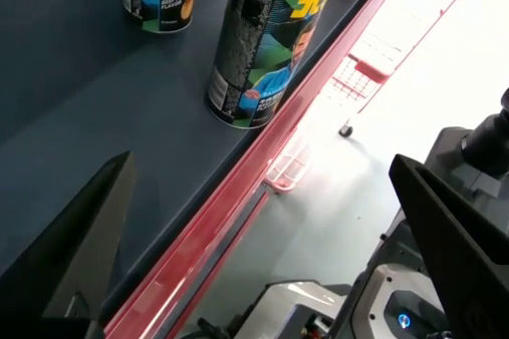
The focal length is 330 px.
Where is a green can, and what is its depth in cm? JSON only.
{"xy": [271, 19], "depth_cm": 21.3}
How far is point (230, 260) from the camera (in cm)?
116.7
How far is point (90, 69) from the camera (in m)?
0.288
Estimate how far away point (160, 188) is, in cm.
25.2
